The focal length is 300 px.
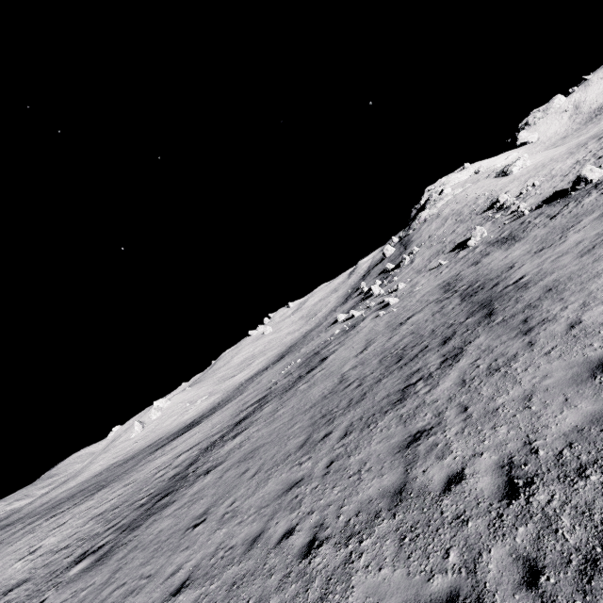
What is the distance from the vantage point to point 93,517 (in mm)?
20234

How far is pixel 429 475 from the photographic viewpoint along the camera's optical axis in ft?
20.3

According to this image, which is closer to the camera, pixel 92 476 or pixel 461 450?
pixel 461 450

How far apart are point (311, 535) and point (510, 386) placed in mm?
5776

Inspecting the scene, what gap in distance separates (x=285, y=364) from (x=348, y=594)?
34932 mm

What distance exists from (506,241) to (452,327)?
1652cm

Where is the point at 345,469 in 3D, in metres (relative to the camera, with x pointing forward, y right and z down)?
(8.21, 1.19, 4.58)

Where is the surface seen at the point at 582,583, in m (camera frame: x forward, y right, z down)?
(3.34, 3.12, 3.13)

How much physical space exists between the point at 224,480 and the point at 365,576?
31.4 ft

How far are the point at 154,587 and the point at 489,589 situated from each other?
9041 millimetres

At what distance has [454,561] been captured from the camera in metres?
4.36

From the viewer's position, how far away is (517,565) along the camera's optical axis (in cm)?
385

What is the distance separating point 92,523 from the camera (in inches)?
749

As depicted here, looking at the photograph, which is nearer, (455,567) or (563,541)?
(563,541)

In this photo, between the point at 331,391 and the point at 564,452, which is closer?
the point at 564,452

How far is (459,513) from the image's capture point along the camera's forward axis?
16.4 feet

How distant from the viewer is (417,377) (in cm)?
1098

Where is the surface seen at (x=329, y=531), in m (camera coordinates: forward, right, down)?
(6.39, 0.59, 4.88)

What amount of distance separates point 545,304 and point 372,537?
9.45 metres

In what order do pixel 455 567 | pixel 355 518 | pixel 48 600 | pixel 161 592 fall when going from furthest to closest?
pixel 48 600 > pixel 161 592 > pixel 355 518 > pixel 455 567

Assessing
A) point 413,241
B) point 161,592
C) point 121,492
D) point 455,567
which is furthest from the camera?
point 413,241

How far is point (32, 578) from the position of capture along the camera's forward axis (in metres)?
15.5

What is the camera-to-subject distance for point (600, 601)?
10.3ft
